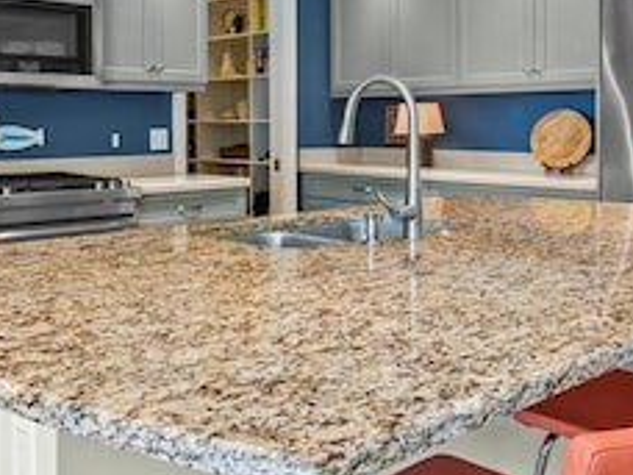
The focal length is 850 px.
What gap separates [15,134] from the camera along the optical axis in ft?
12.5

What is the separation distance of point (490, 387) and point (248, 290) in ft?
1.75

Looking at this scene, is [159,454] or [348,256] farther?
[348,256]

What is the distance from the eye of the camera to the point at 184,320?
114 cm

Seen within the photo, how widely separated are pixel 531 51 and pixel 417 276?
3.18m

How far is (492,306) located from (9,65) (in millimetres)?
2727

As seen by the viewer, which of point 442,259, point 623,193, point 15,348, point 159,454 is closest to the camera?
point 159,454

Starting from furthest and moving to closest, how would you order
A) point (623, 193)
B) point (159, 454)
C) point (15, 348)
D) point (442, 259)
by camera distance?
point (623, 193), point (442, 259), point (15, 348), point (159, 454)

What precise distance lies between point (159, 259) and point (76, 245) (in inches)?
10.1

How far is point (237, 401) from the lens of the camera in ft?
2.69

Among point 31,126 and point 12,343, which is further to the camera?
point 31,126

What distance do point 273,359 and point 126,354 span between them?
16 cm

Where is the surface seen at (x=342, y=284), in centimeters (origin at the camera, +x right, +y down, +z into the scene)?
(4, 7, 145)

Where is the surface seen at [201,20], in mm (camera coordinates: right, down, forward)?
(-598, -1116, 4230)

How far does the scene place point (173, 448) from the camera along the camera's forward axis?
73cm

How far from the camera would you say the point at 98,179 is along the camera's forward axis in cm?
368

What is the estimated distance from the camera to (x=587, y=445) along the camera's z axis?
0.85 metres

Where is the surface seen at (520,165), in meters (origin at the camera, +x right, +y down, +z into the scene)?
(1.09, -0.42, 4.87)

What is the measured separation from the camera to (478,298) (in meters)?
1.37

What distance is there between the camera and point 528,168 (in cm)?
483

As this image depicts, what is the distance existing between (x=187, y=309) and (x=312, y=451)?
53 centimetres

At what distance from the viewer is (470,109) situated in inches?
198
